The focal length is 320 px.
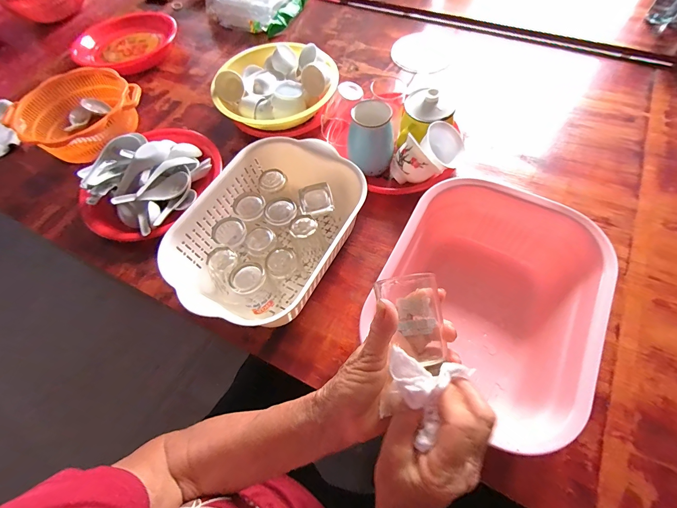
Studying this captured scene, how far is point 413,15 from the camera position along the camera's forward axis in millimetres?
859

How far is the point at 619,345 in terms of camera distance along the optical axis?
1.425ft

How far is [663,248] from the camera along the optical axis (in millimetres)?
493

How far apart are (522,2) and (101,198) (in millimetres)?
1253

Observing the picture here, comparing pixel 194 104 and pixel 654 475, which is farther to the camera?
pixel 194 104

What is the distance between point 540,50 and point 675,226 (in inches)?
20.38

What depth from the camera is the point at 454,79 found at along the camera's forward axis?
2.388 ft

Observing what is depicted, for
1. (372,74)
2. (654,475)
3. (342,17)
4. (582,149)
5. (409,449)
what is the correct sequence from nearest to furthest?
(409,449) < (654,475) < (582,149) < (372,74) < (342,17)

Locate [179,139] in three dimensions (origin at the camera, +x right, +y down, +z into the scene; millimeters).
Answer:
(-324, -234, 658)

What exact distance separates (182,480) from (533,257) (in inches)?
19.53

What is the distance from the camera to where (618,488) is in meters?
0.366

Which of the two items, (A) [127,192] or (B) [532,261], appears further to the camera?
(A) [127,192]

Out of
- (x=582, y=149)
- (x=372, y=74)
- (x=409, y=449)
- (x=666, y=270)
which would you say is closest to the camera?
(x=409, y=449)

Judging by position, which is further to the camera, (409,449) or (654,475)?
(654,475)

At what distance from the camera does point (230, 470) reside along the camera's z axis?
292 mm

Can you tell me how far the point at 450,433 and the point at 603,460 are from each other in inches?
12.21

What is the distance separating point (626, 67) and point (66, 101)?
125.2 cm

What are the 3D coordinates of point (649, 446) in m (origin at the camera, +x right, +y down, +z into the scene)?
(0.368, 0.228, 0.382)

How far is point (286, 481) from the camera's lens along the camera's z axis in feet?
1.401

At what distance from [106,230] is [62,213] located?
0.151m

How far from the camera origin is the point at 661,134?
1.966 feet

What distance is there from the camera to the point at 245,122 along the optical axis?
61.6cm

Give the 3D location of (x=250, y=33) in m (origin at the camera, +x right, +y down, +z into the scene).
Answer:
(-0.235, -0.587, 0.858)
